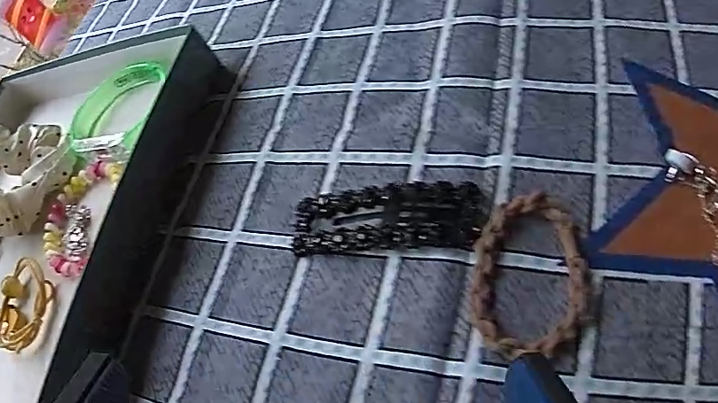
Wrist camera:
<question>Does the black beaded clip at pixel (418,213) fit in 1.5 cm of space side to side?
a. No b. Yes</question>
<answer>a</answer>
